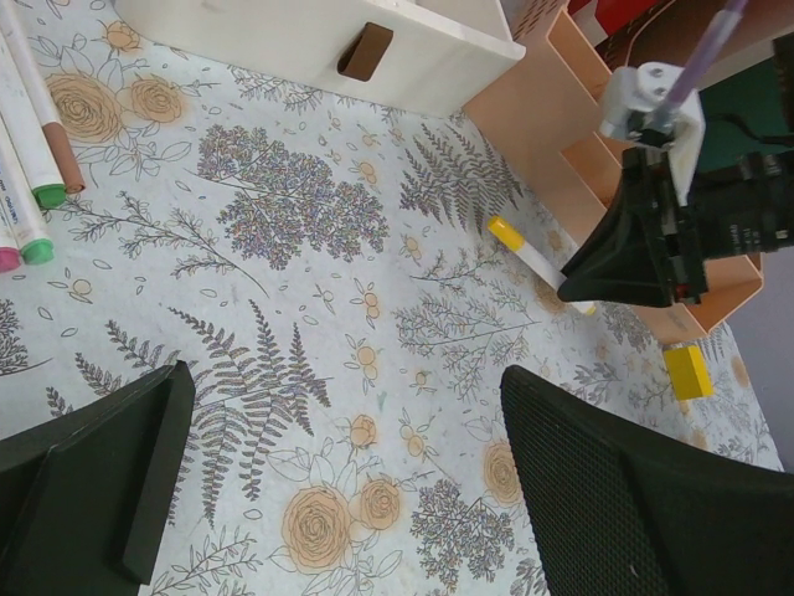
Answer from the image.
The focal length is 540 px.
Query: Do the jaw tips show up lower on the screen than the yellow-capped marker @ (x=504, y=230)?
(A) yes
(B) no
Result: (A) yes
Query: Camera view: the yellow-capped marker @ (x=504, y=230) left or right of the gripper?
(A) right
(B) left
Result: (A) right
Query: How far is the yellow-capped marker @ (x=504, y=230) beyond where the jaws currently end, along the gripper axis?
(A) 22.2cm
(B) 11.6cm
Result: (A) 22.2cm
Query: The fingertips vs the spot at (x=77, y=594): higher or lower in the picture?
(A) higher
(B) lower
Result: (A) higher
